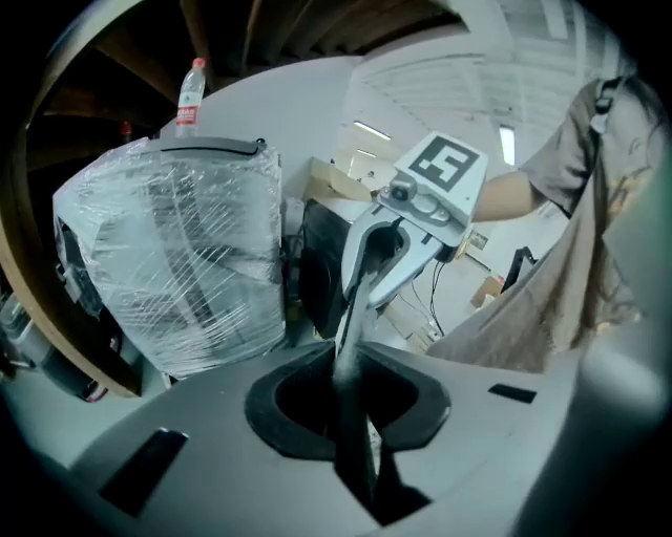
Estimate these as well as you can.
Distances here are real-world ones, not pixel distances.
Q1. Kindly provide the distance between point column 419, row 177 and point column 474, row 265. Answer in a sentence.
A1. Point column 419, row 177 and point column 474, row 265 sit about 6.675m from each other.

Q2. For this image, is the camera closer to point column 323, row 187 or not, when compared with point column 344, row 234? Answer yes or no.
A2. No

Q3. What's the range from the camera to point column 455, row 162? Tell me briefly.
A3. Measured from the camera, point column 455, row 162 is 0.112m away.

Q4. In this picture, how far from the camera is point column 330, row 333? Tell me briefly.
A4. Measured from the camera, point column 330, row 333 is 0.982m away.

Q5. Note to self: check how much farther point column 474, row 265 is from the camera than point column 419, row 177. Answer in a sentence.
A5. The offset in depth of point column 474, row 265 relative to point column 419, row 177 is 4.596m.

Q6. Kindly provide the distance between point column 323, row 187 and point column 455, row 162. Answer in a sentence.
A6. The segment joining point column 323, row 187 and point column 455, row 162 has a length of 1.353m.

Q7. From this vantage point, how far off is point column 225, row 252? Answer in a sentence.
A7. Seen from the camera, point column 225, row 252 lies at a depth of 0.376m.

